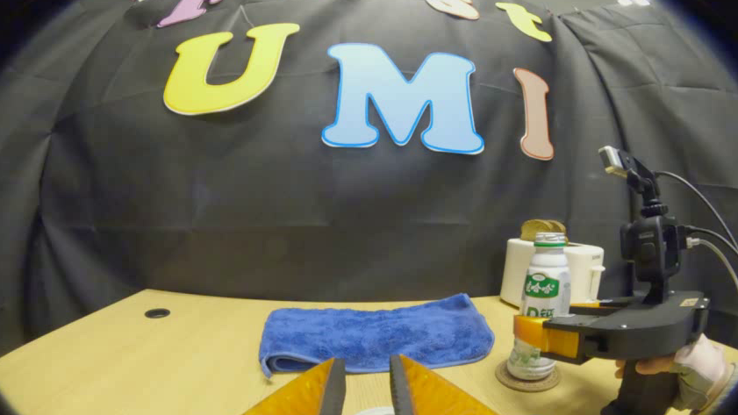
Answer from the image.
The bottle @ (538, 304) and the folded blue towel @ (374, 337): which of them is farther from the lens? The folded blue towel.
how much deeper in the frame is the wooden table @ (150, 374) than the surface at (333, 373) 8.9 centimeters.
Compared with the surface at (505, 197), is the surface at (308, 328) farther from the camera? Nope.
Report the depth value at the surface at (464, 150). 59.2 centimeters.
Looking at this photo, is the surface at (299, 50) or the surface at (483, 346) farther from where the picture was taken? The surface at (299, 50).
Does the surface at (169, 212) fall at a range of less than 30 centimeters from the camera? Nope.
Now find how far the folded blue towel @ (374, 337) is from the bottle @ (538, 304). 20.7 centimeters.
